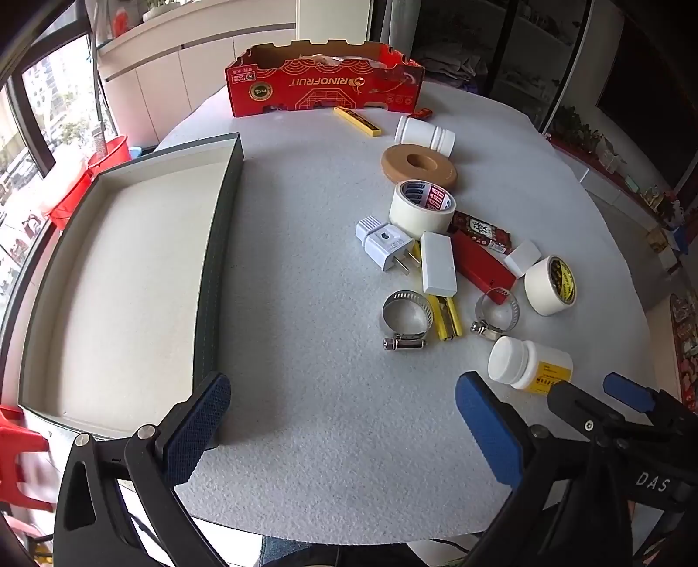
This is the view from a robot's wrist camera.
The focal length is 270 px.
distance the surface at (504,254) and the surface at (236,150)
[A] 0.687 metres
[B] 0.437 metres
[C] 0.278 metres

C

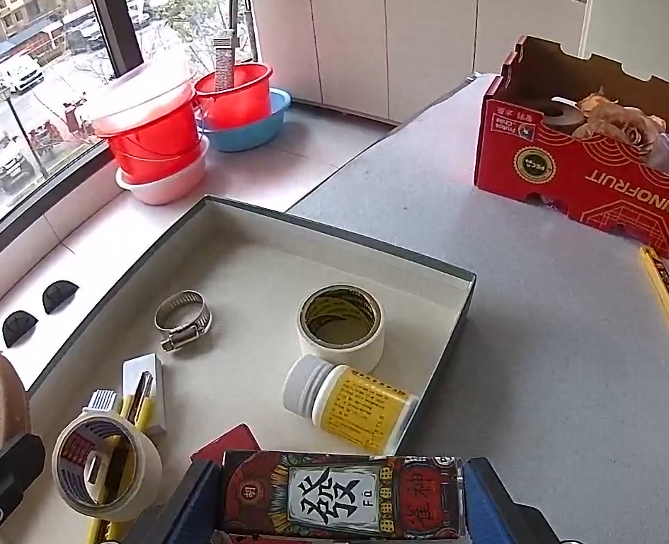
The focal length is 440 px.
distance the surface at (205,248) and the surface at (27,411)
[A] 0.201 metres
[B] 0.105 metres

A

